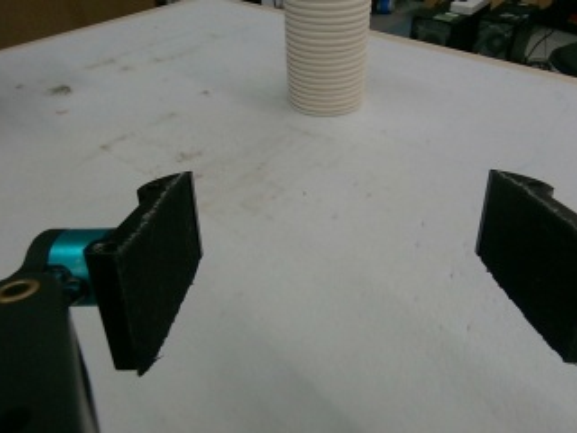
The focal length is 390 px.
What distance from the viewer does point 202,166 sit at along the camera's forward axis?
303 mm

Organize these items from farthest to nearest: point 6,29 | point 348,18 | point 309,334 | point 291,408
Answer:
point 6,29
point 348,18
point 309,334
point 291,408

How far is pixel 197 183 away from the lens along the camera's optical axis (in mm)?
288

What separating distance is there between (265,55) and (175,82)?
116mm

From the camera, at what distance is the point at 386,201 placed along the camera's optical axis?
0.262 m

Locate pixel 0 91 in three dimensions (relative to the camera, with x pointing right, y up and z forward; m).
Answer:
(-0.302, 0.132, 0.426)

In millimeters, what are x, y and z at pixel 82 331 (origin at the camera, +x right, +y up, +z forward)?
(-104, -58, 203)

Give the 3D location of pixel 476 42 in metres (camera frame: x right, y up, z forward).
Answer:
(0.761, 0.702, 1.535)

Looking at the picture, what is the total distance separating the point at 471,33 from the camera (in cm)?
150.6

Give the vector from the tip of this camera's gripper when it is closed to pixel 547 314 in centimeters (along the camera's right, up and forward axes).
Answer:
(4.2, -1.5, -2.9)

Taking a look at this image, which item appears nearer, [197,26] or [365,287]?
[365,287]

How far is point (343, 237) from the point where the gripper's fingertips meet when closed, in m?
0.130

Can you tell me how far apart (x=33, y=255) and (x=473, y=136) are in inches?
12.63

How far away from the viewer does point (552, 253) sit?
82 millimetres

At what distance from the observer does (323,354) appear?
0.185m

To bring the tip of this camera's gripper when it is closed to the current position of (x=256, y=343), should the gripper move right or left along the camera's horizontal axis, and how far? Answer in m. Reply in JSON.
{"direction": "left", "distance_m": 0.030}

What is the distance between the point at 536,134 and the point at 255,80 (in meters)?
0.272

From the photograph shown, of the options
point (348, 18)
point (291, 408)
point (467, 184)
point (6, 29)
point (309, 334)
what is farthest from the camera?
point (6, 29)

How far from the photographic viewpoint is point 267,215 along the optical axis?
259 millimetres

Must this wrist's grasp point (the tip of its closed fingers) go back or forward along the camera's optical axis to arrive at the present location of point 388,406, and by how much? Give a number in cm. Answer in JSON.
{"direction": "forward", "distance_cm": 5.4}

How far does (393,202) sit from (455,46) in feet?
4.884

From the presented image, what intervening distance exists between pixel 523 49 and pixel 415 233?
1.789 meters

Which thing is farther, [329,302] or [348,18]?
[348,18]

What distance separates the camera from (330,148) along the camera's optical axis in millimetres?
312

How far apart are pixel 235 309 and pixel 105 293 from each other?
0.449 ft

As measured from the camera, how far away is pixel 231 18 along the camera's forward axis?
582 millimetres

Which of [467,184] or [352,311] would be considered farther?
[467,184]
